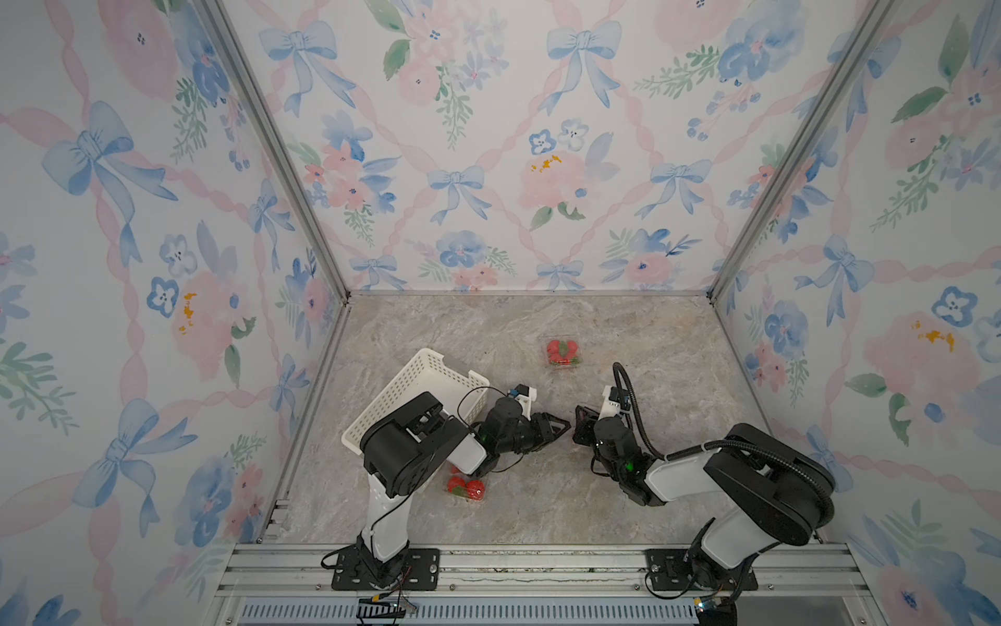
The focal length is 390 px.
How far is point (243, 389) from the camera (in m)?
0.799
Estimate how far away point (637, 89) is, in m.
0.828
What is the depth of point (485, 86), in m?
0.824
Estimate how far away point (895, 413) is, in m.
0.684
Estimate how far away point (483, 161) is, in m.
0.949
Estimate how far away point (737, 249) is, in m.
1.119
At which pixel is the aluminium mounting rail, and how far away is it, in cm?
(490, 587), 74.8 cm
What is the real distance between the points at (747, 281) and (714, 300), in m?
0.141
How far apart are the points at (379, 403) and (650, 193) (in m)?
0.861
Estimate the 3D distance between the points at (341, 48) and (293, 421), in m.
0.850
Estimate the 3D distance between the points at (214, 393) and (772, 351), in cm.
126.5
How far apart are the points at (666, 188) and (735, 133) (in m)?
0.180
